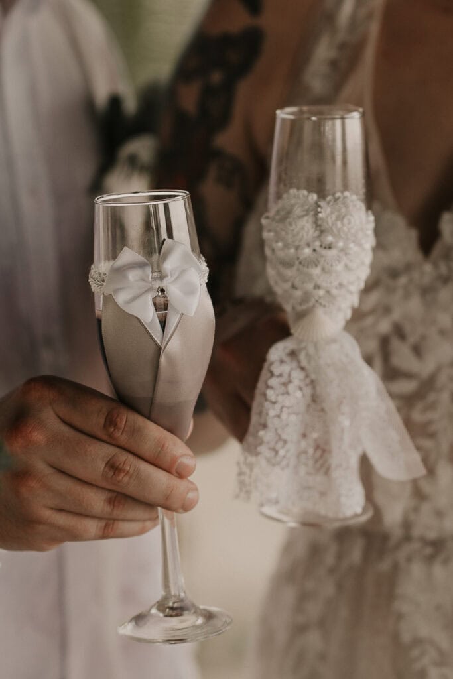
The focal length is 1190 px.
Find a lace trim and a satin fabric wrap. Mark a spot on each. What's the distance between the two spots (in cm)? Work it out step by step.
Lace trim: pixel (318, 254), depth ≈ 66.2 cm
Satin fabric wrap: pixel (158, 364), depth ≈ 57.9 cm
Offset in the image plane ≈ 10.4 cm
Depth offset = 66.2 − 57.9 = 8.3 cm
Distance = √(offset in the image plane² + depth offset²) = √(10.4² + 8.3²) = 13.3 cm
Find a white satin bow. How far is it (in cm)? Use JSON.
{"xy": [146, 286], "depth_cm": 56.4}
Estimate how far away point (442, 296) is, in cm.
81.0
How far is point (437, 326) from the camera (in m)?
0.814
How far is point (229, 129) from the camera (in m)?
0.920
